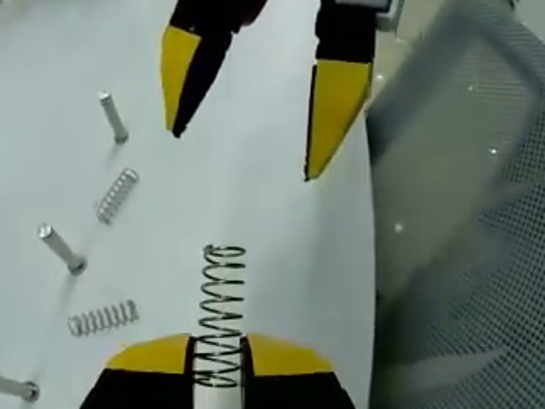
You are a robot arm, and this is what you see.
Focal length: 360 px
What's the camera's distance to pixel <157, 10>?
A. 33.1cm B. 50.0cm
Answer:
B.
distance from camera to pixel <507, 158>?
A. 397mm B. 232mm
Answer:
B.
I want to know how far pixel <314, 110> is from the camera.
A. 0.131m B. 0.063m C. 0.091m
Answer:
A.
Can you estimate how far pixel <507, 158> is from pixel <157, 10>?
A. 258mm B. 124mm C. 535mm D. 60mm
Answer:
C.
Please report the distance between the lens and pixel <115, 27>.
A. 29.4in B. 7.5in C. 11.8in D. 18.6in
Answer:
D.
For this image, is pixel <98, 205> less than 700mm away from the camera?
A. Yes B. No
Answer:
A.
